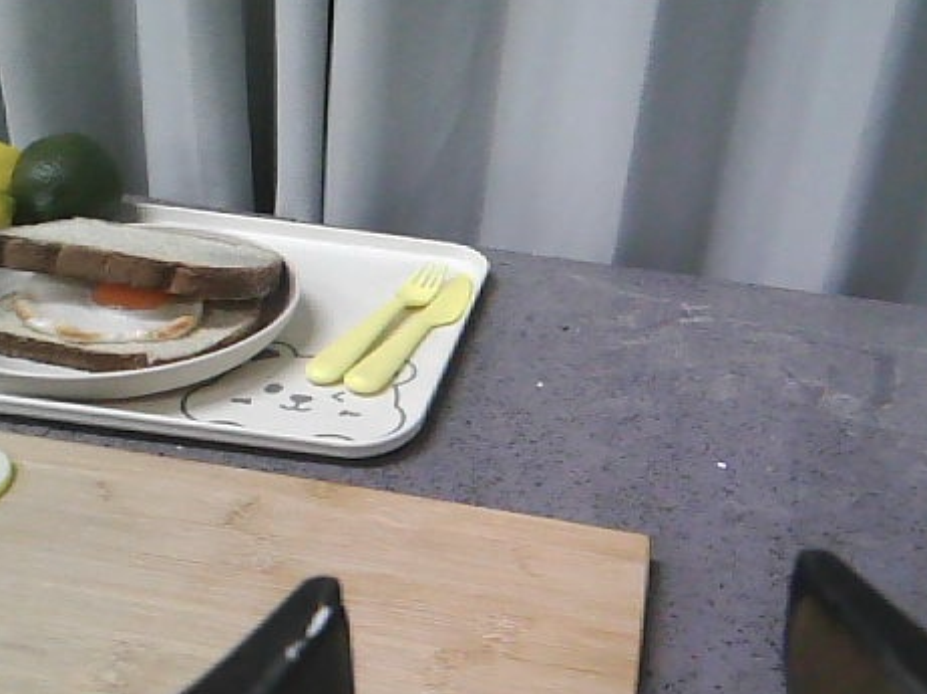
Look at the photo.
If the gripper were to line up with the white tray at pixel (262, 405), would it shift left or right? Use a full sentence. Compared with the jaws, the white tray at pixel (262, 405) is off to the left.
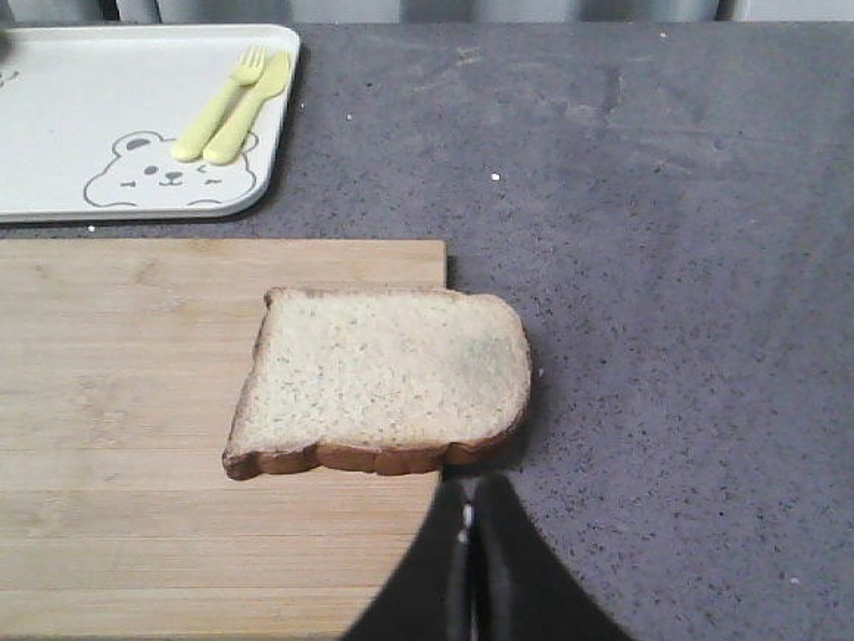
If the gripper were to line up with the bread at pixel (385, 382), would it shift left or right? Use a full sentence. Compared with the jaws, the bread at pixel (385, 382) is off to the left.
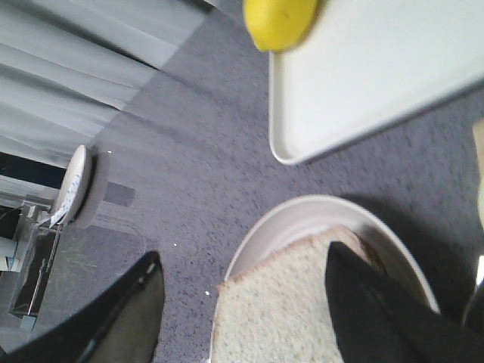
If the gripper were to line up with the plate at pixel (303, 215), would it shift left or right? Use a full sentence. Compared with the jaws, the plate at pixel (303, 215) is off to the right.
